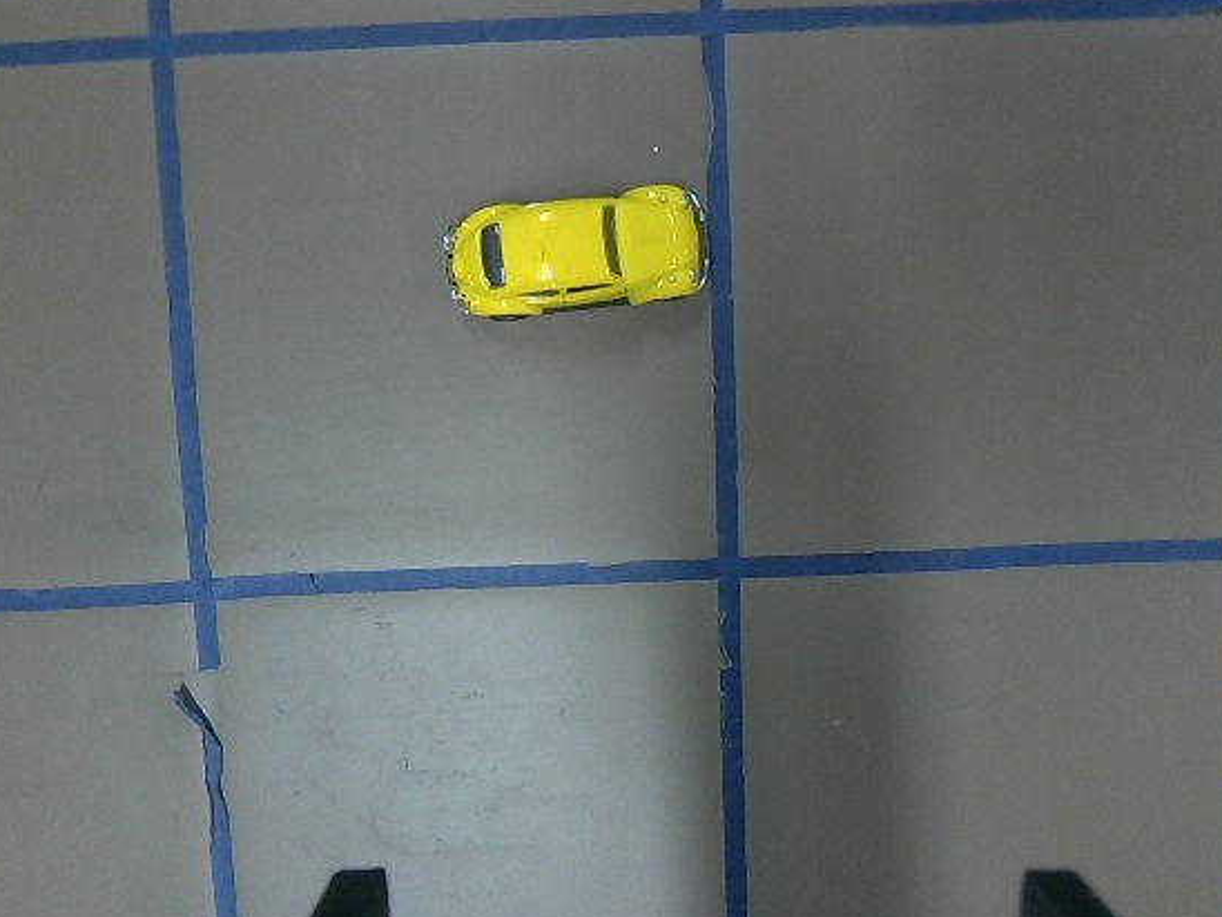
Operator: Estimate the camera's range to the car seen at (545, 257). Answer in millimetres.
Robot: Maybe 423 millimetres.
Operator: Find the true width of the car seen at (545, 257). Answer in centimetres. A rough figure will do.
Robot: Close to 4 centimetres.
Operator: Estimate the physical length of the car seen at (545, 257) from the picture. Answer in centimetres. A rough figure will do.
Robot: Estimated 11 centimetres.
